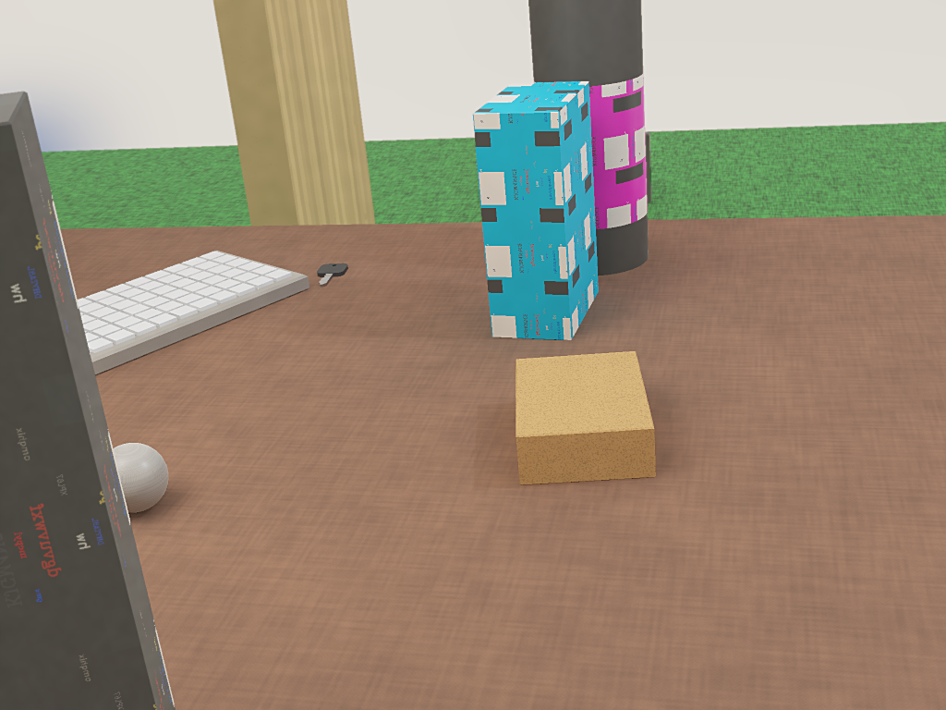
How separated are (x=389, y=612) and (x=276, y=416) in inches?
9.50

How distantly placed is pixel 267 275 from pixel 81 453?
0.620m

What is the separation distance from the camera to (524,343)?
84.7 centimetres

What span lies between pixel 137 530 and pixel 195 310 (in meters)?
0.299

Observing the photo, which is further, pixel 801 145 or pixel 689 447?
pixel 801 145

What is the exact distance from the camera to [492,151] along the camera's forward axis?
802 mm

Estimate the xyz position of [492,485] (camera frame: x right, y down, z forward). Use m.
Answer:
(0.011, 0.075, 0.666)

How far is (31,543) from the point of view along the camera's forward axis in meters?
0.380

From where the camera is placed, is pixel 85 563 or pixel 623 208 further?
pixel 623 208

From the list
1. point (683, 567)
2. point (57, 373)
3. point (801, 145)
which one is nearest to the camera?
point (57, 373)

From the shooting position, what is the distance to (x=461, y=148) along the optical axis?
200.96 inches

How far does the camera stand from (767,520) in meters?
0.609

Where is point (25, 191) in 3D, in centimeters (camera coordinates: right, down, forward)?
(-13.0, -4.7, 33.9)

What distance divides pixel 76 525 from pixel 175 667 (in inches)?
7.17

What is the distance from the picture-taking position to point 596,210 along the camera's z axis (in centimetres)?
93.8

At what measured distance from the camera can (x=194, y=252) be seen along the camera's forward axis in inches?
43.80

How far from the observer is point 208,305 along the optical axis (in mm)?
930

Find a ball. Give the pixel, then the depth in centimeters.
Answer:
(140, 475), 65.3 centimeters
